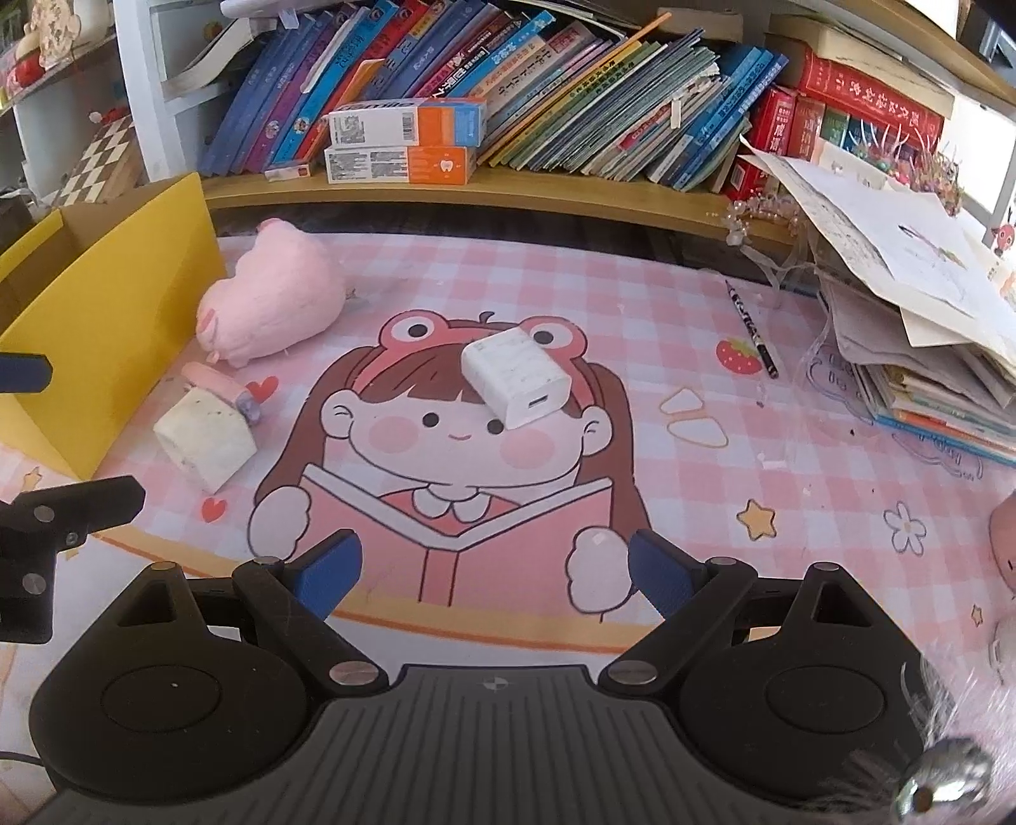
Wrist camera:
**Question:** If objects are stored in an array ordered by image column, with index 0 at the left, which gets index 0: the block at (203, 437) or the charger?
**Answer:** the block

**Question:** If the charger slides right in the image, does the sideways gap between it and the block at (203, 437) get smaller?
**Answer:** no

